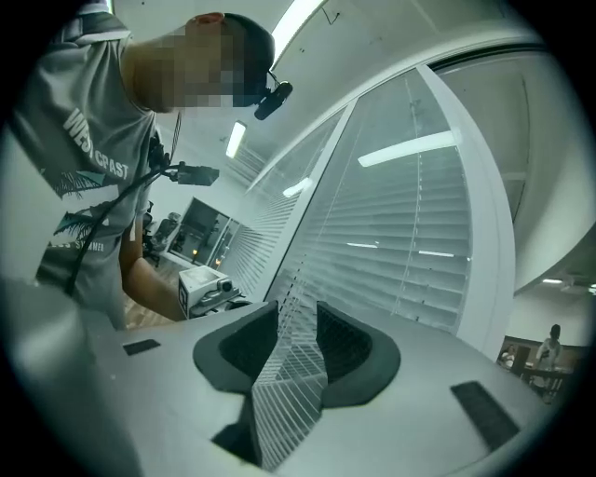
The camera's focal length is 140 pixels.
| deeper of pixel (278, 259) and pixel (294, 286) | pixel (278, 259) |
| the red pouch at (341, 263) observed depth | no red pouch in this image |
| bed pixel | not in frame |
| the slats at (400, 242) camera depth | 19.4 centimeters |
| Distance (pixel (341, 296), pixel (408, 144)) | 37.4 centimeters |
